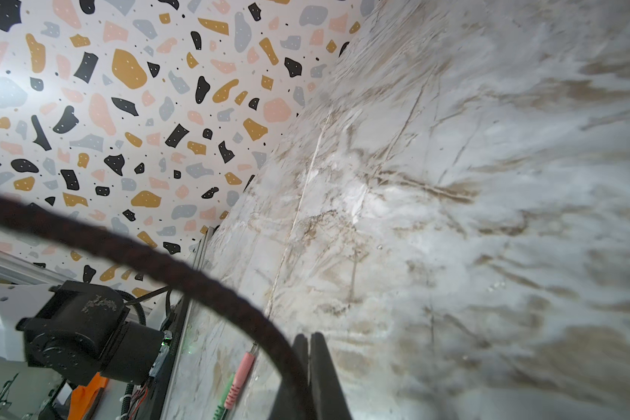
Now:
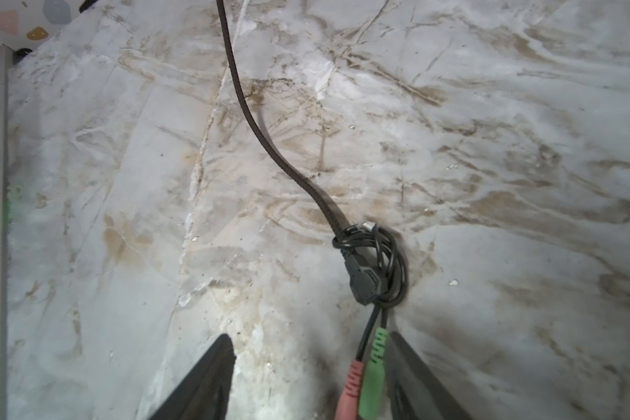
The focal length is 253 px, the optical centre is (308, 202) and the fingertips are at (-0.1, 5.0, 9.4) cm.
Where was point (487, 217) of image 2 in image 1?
[573, 380]
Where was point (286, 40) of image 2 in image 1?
[335, 176]
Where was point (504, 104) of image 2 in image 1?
[568, 177]
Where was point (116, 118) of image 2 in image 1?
[238, 266]
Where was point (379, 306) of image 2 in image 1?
out of view
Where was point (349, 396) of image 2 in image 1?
out of view
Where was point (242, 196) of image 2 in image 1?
[291, 333]
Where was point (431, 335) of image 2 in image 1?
out of view
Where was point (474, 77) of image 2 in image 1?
[514, 153]
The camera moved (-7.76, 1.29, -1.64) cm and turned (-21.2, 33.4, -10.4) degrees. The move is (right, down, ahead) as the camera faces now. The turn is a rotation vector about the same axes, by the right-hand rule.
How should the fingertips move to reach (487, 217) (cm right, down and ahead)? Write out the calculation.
Same point in image 1: (573, 380)
Lens distortion: small
Without the rotation = (573, 380) rotated by (21.2, -33.4, 10.4) degrees = (335, 254)
Disparity in x = 335 - 487 = -152 px
Pixels from centre = 335 - 308 = 27 px
Depth = (focal length × move right - pixels from centre × move ahead) / disparity = (253 × (-7.76) - 27 × (-1.64)) / (-152) = (-1963.28 - (-44.28)) / (-152) = -1919 / (-152) = 12.6 cm
Right of the camera = (x - centre x) × depth / focal length = (487 - 308) × 12.6 / 253 = 8.9 cm
Down from the camera = (y - centre y) × depth / focal length = (217 - 202) × 12.6 / 253 = 0.7 cm
From the fingertips = (right, down, depth) - fingertips = (8.9, 0.7, 12.6) - (-0.1, 5.0, 9.4) = (9.0, -4.3, 3.2) cm
Would the fingertips close on that exact spot? no
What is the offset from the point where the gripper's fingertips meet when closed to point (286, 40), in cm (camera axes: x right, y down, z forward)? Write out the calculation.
Same point in image 1: (335, 176)
Lens distortion: small
Without the rotation = (335, 176) rotated by (21.2, -33.4, 10.4) degrees = (186, 51)
Disparity in x = 186 - 286 = -100 px
Pixels from centre = 186 - 308 = -122 px
Depth = (focal length × move right - pixels from centre × move ahead) / disparity = (253 × (-7.76) - (-122) × (-1.64)) / (-100) = (-1963.28 - 200.08) / (-100) = -2163.36 / (-100) = 21.6 cm
Right of the camera ≈ -1.9 cm
Down from the camera ≈ -13.0 cm
From the fingertips = (right, down, depth) - fingertips = (-1.9, -13.0, 21.6) - (-0.1, 5.0, 9.4) = (-1.8, -18.0, 12.2) cm
Would the fingertips close on that exact spot? no
